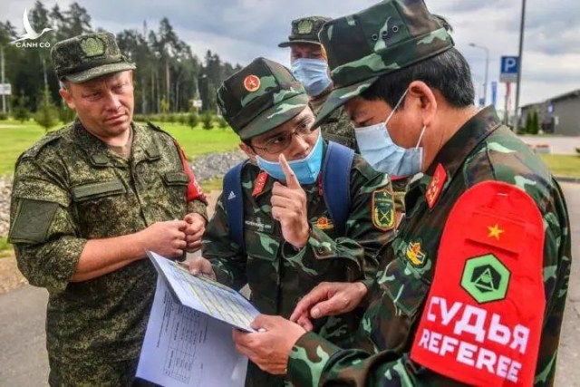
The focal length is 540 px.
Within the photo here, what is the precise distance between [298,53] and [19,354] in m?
2.87

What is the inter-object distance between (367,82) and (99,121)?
132 centimetres

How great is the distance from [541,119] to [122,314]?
212 feet

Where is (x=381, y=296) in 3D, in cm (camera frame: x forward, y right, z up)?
(130, 22, -25)

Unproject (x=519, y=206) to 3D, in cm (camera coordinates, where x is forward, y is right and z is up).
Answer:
(96, 41, -2)

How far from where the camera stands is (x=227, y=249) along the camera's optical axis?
2.01 m

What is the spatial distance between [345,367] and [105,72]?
156cm

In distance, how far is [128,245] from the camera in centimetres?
201

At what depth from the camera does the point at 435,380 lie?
0.99 meters

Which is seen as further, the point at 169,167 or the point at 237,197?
the point at 169,167

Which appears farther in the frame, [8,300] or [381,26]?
[8,300]

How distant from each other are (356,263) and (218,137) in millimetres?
28651

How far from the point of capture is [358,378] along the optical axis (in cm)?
109

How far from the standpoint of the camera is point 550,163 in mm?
17906

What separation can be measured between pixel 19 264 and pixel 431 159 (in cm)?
156

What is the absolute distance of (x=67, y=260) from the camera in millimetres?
1898

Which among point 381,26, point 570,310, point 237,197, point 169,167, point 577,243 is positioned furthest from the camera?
point 577,243

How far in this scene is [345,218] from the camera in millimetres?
1828

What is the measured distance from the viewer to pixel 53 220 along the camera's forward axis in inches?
75.0

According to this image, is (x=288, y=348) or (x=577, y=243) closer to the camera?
(x=288, y=348)

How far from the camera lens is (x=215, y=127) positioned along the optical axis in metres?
43.3

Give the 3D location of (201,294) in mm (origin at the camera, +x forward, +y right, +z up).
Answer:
(1488, -243, -277)

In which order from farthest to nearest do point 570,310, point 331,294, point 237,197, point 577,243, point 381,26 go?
point 577,243 > point 570,310 > point 237,197 > point 331,294 > point 381,26
